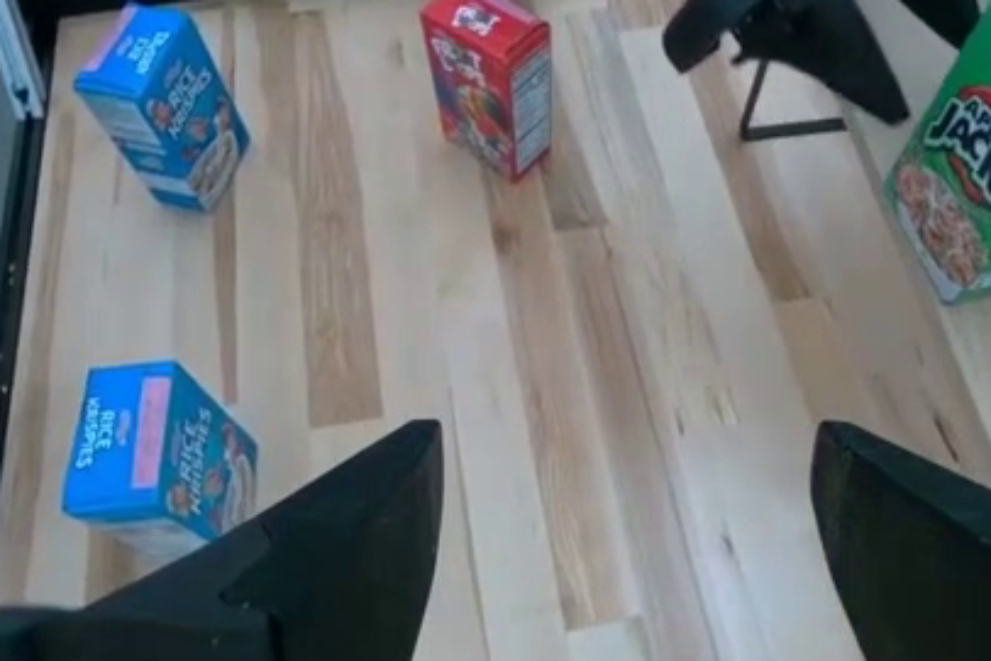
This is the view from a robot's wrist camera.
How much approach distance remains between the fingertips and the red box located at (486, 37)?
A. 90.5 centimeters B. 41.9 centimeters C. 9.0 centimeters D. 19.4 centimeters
B
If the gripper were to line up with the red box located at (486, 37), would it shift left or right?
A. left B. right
A
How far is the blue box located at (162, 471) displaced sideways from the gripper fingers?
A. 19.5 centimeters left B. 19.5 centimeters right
A
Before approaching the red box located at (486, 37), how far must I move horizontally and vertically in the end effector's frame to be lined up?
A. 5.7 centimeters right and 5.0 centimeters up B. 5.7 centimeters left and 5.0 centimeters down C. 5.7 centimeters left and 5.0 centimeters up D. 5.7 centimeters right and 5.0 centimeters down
C
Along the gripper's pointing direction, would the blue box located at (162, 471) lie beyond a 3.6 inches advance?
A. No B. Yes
B
